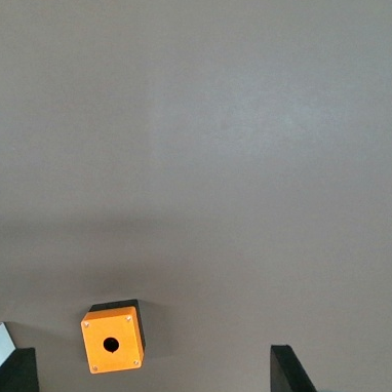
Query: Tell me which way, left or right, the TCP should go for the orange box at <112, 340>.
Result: Pretty sure it's left.
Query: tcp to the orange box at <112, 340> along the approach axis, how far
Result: Roughly 38.0 centimeters.
